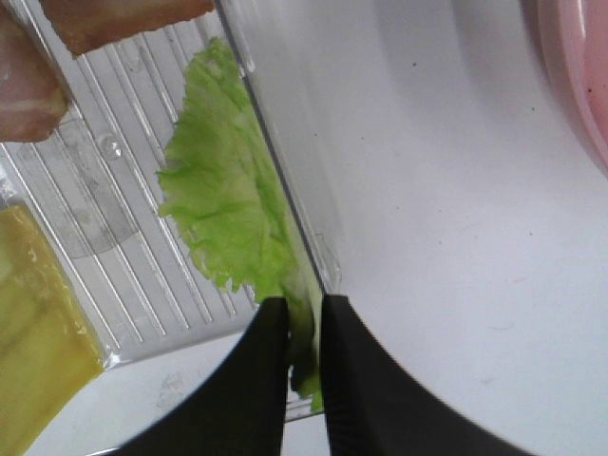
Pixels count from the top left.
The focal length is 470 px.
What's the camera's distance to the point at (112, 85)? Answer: About 17.0 cm
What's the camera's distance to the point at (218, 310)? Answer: About 20.4 cm
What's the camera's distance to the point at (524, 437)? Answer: About 23.2 cm
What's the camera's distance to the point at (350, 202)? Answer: About 18.8 cm
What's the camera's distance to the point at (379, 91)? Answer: About 17.2 cm
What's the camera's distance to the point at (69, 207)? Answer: About 18.7 cm
